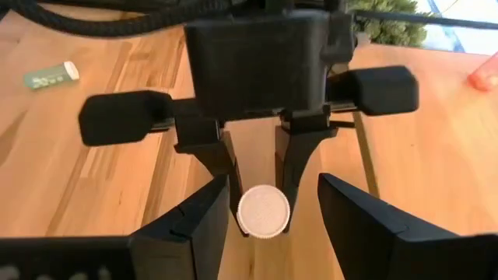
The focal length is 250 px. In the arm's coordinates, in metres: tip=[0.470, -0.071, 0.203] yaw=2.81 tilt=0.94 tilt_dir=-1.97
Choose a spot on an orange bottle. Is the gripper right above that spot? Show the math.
Orange bottle: at (483, 78)
Spot straight below the gripper: (268, 204)
Error right in the picture ~ 0.207 m
Error up in the picture ~ 0.132 m
Picture right, in the arm's axes = (cos(yaw), sin(yaw)) = (cos(2.81), sin(2.81)) = (-0.946, 0.326)
Picture up, in the arm's axes = (-sin(yaw), cos(yaw)) = (-0.326, -0.946)
Move = error right * picture right + error up * picture up = 0.207 * (-0.946, 0.326) + 0.132 * (-0.326, -0.946) = (-0.239, -0.057) m
Goal = tip + move = (0.470, -0.071) + (-0.239, -0.057) = (0.231, -0.128) m
Distance to move = sqrt((-0.239)**2 + (-0.057)**2) = 0.246 m
Lined up (within 0.02 m)? 0.246 >= 0.02, so no
